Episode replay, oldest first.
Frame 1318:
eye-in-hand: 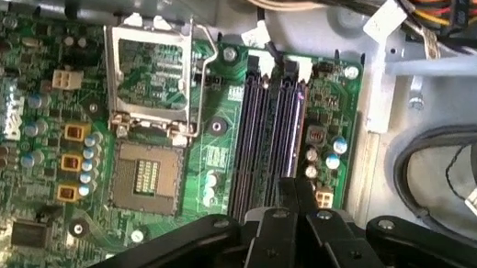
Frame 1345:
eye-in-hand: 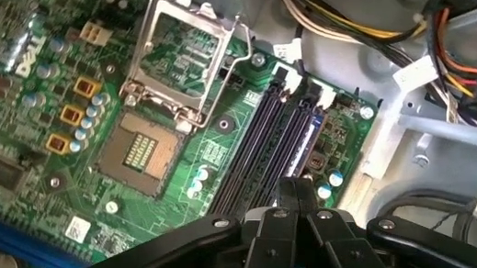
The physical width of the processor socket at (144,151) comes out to 1.6 inches.
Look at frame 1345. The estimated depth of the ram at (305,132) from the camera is 8.3 inches.
